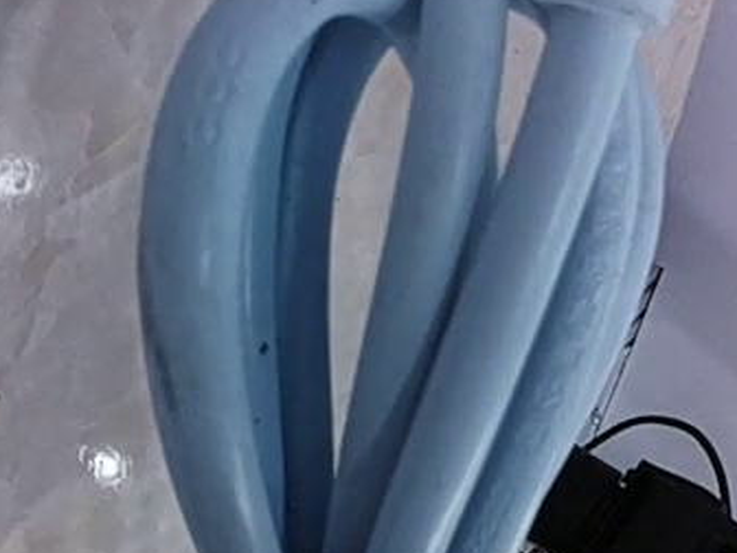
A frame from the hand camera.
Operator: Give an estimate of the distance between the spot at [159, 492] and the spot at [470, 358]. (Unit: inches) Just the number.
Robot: 6.4
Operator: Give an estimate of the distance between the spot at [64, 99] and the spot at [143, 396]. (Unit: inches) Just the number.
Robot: 3.1
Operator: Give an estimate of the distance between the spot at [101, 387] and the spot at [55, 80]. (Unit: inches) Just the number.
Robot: 2.8
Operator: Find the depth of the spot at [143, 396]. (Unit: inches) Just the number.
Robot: 7.0
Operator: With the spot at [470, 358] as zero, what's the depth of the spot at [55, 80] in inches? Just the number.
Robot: 2.5
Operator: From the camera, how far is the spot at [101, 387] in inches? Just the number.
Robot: 6.5
